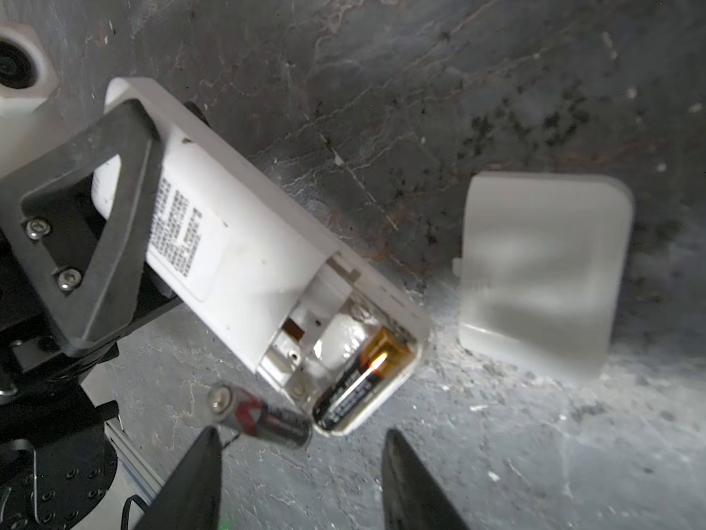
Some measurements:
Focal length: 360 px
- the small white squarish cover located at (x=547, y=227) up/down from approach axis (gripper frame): up 4.8 cm
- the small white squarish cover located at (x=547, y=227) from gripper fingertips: 8.4 cm
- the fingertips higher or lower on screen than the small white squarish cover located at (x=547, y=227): lower
